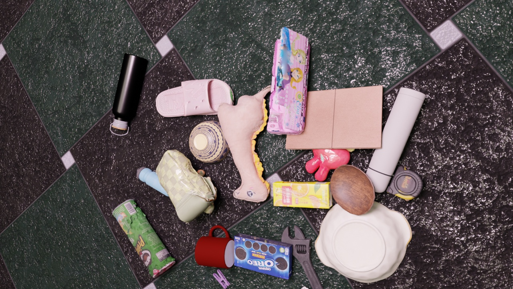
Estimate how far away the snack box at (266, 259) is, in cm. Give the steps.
Edge pixels: (234, 248), (292, 262)
True size parallel to the image plane: about 14.5 cm
Size in the image = sqrt((292 - 234)^2 + (262 - 248)^2) = 60 px
Focal length: about 370 px
Distance from the camera = focal length * true size / size in the image = 370 * 14.5 / 60 = 89.4 cm
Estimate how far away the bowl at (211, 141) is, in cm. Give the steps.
Edge pixels: (208, 120), (208, 163)
True size parallel to the image plane: about 10.9 cm
Size in the image = 163 - 120 = 43 px
Distance from the camera = focal length * true size / size in the image = 370 * 10.9 / 43 = 93.8 cm
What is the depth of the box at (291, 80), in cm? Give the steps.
Edge pixels: (294, 31), (286, 134)
True size parallel to the image plane: about 23.4 cm
Size in the image = sqrt((294 - 286)^2 + (134 - 31)^2) = 103 px
Distance from the camera = focal length * true size / size in the image = 370 * 23.4 / 103 = 84.1 cm
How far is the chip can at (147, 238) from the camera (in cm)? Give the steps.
Edge pixels: (120, 204), (165, 271)
True size parallel to the image plane: about 22.4 cm
Size in the image = sqrt((165 - 120)^2 + (271 - 204)^2) = 81 px
Distance from the camera = focal length * true size / size in the image = 370 * 22.4 / 81 = 102.3 cm
